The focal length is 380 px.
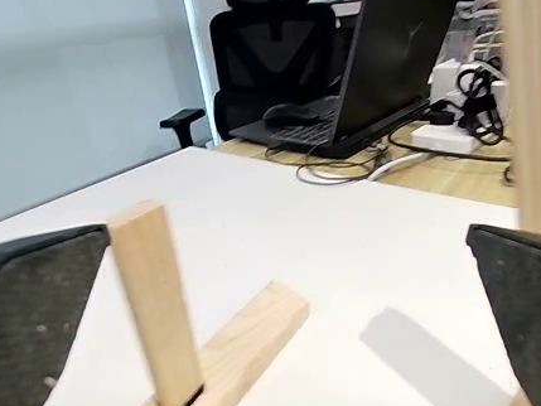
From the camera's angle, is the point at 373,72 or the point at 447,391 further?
the point at 373,72

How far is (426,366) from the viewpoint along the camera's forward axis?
0.233m

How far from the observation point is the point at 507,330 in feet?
0.248

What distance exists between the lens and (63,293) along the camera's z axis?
0.247 ft

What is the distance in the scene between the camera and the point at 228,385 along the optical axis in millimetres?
232

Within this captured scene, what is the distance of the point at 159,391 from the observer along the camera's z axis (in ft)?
0.673

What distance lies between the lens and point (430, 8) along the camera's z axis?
611 millimetres

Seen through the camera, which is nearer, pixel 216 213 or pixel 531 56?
pixel 531 56

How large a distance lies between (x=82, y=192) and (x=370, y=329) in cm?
46.5

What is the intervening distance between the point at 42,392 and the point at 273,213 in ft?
1.216

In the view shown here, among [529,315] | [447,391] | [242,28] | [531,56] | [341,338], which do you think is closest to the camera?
[529,315]

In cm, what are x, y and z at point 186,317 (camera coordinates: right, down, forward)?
(-4.5, 6.1, 20.4)

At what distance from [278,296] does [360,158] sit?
32.0 cm

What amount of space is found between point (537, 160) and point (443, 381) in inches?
6.08

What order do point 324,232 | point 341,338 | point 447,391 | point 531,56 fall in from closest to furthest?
point 531,56 < point 447,391 < point 341,338 < point 324,232

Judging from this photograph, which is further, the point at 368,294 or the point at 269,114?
the point at 269,114

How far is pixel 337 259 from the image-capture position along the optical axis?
345mm

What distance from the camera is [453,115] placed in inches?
23.07

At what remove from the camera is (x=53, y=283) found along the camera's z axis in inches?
2.87

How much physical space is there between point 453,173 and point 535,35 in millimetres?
412

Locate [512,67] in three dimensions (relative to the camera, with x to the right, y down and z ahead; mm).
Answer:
(80, -45, 124)

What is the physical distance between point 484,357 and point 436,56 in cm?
65.3

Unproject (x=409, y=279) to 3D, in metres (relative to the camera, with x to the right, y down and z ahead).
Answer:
(0.114, 0.063, 0.307)
